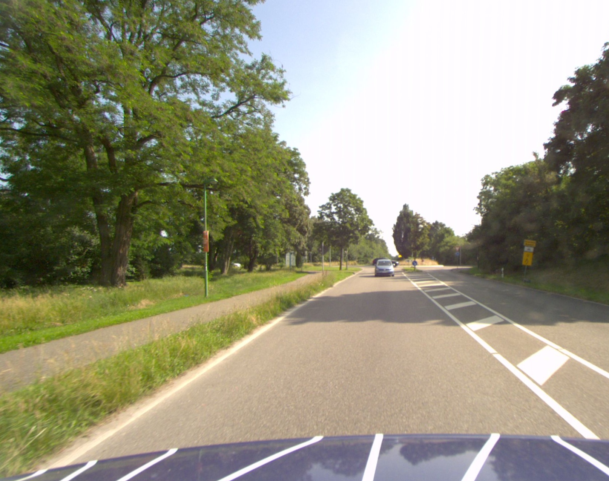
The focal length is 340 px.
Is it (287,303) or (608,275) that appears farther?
(608,275)

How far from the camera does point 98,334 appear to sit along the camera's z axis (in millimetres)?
9391

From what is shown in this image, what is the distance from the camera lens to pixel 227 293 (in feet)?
60.3

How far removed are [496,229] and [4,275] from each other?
114 ft

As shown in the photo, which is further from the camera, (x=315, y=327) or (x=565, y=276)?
(x=565, y=276)

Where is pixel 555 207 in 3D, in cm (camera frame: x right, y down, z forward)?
(1953, -271, 2327)

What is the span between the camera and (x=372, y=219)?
1666 inches

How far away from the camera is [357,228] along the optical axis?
145ft

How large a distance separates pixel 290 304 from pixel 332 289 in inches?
305

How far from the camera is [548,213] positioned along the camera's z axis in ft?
76.2

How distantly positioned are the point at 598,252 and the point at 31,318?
87.7 feet

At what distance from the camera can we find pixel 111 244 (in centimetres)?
2064

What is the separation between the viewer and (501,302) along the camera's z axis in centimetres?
1164

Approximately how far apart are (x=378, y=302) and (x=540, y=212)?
20.0 metres

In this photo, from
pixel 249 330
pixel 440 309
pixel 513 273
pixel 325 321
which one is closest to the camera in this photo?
pixel 249 330

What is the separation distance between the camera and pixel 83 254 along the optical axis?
2443cm

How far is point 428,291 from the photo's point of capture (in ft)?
53.1

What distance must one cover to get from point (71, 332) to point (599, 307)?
15490 mm

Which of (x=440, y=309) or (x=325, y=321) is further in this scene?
(x=440, y=309)

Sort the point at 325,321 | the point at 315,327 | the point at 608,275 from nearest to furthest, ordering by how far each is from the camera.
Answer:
the point at 315,327
the point at 325,321
the point at 608,275

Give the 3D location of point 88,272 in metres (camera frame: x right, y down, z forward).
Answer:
(-13.26, 2.18, 25.70)

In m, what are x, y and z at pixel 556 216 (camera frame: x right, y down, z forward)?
(18.85, -1.91, 22.39)

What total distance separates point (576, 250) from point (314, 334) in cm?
2405
